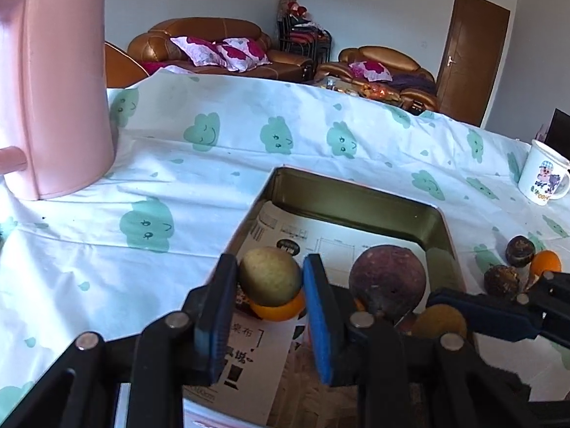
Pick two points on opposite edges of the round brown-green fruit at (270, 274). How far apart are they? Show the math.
Actual span ≈ 2.4 cm
Opposite edges: (270, 247), (270, 306)
Span in pixels = 306 − 247 = 59 px
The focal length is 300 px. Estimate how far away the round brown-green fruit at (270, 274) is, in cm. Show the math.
Distance = focal length × actual span / span in pixels = 300 × 2.4 / 59 = 12.2 cm
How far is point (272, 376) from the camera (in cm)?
13.9
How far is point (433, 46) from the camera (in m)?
3.48
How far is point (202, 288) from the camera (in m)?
0.10
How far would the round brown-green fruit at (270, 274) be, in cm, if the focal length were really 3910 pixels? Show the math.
Distance = focal length × actual span / span in pixels = 3910 × 2.4 / 59 = 159.1 cm
